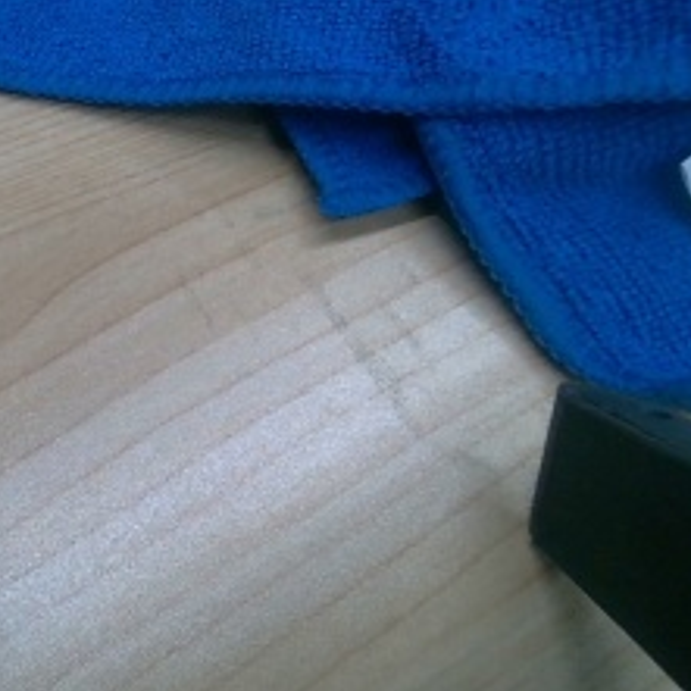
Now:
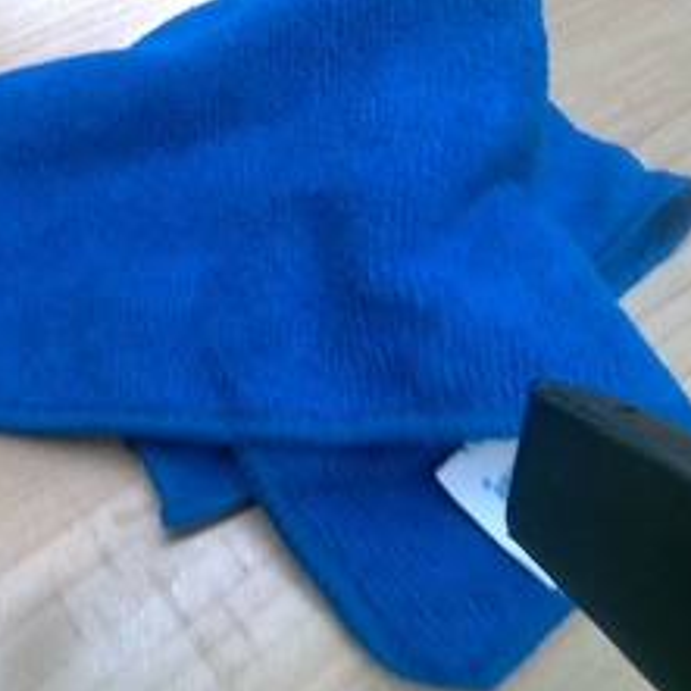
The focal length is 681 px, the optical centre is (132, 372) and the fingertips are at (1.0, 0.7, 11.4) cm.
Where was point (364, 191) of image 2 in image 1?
out of view
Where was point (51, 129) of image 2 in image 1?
out of view
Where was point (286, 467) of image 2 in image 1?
[486, 149]
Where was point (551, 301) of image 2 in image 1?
out of view
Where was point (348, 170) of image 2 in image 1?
out of view
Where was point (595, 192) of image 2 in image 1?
out of view
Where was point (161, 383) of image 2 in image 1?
[334, 47]
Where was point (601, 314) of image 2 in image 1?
out of view
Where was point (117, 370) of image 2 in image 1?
[279, 34]
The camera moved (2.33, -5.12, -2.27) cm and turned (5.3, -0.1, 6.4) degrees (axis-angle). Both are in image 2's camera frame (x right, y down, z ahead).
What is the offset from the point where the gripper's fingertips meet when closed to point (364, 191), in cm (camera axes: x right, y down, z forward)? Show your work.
Same point in image 1: out of view, so can't triangulate
Depth by eye ~ 15.6 cm
Right of the camera = (x - centre x) * depth / focal length = (364 - 132) * 15.6 / 681 = 5.3 cm
Down from the camera = (y - centre y) * depth / focal length = (191 - 372) * 15.6 / 681 = -4.1 cm
From the fingertips = (right, down, depth) - fingertips = (5.3, -4.1, 15.6) - (1.0, 0.7, 11.4) = (4.3, -4.8, 4.2) cm
Between the fingers? no
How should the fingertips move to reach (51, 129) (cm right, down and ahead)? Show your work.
Same point in image 1: out of view, so can't triangulate
Depth by eye ~ 17.9 cm
Right of the camera = (x - centre x) * depth / focal length = (51 - 132) * 17.9 / 681 = -2.1 cm
Down from the camera = (y - centre y) * depth / focal length = (129 - 372) * 17.9 / 681 = -6.4 cm
From the fingertips = (right, down, depth) - fingertips = (-2.1, -6.4, 17.9) - (1.0, 0.7, 11.4) = (-3.1, -7.1, 6.5) cm
Between the fingers? no
